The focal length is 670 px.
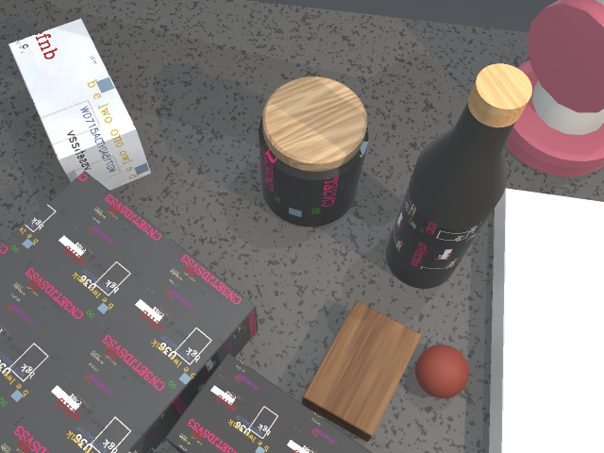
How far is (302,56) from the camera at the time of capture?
65.3 centimetres

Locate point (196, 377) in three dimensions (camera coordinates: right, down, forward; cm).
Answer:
(-7.3, 10.4, 46.3)

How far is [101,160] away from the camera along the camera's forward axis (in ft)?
1.774

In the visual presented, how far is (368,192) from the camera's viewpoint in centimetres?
59.0

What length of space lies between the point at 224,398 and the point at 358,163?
197 mm

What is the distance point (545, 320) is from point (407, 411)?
126 millimetres

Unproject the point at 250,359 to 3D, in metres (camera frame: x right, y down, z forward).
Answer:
(-0.040, 0.104, 0.523)

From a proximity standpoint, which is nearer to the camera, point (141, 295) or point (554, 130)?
point (141, 295)

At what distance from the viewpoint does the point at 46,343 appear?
0.462m

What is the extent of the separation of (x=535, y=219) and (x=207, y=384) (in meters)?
0.294

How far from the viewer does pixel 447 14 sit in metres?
1.604

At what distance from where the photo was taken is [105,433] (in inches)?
17.24

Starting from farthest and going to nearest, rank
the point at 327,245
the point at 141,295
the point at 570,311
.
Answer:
the point at 327,245 → the point at 570,311 → the point at 141,295

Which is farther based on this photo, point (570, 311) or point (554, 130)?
point (554, 130)

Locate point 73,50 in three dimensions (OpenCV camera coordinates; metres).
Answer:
(-0.191, -0.147, 0.558)

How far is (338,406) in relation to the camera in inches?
18.92

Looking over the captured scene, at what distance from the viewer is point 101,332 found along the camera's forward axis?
0.467 metres

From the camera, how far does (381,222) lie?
578 mm

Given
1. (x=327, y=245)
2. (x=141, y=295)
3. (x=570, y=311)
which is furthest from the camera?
(x=327, y=245)

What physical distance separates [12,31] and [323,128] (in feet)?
1.183

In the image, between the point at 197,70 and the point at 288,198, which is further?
the point at 197,70

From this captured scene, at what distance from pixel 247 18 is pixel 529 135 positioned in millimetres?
297

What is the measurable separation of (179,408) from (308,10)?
0.412 m
